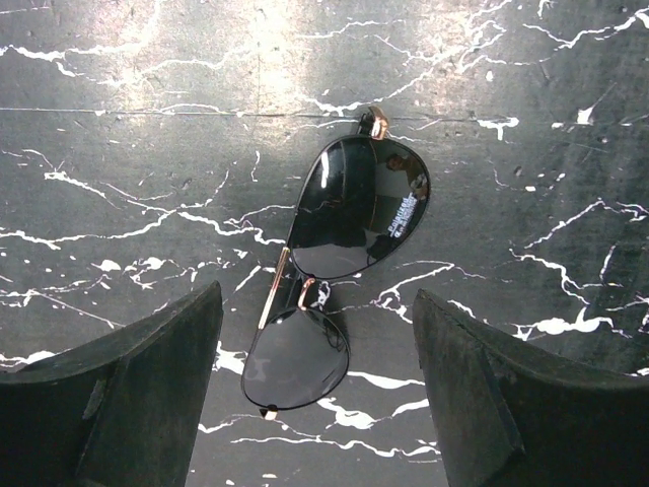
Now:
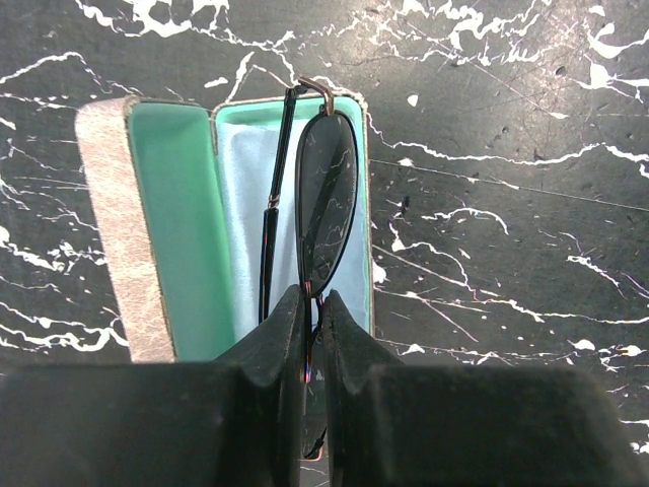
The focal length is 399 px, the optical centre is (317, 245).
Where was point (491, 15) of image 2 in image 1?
out of view
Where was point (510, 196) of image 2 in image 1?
out of view
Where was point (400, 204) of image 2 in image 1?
out of view
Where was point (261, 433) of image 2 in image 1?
on the gripper
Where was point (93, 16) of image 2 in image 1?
out of view
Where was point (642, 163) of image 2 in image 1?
[58, 62]
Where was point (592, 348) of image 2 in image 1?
[118, 267]
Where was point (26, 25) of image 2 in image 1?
out of view
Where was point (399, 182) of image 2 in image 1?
out of view
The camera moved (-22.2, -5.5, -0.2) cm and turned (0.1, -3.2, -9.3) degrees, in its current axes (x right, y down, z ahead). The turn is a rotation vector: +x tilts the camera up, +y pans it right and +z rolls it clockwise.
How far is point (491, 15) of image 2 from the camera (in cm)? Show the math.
Same point in image 1: out of view, so can't triangulate
Depth ≈ 15.9 cm
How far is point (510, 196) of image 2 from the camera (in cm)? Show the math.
Same point in image 1: out of view, so can't triangulate
Depth ≈ 17.9 cm
